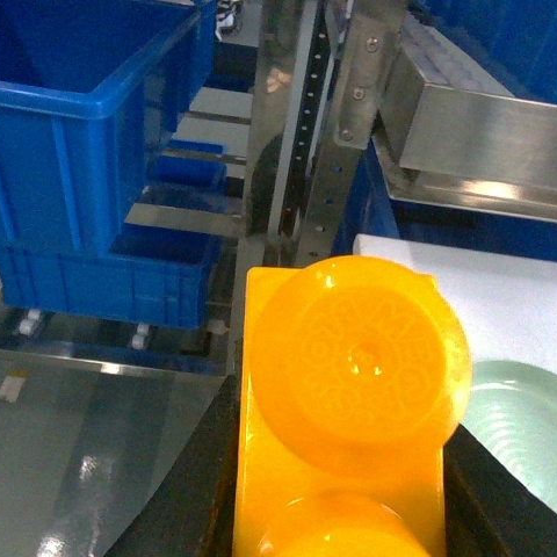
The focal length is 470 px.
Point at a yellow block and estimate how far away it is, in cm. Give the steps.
Position in the image: (355, 380)
Opposite edges: (242, 403), (461, 415)
Size in the image = √((461 − 242)² + (415 − 403)²) = 219 px
Actual size ≈ 3.2 cm
Depth = focal length × actual size / size in the image = 470 × 3.2 / 219 = 6.9 cm
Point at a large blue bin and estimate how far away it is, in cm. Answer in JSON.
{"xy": [38, 107], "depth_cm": 37.0}
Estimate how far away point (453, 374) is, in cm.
6.6
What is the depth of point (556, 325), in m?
0.451
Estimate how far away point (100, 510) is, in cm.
94.3
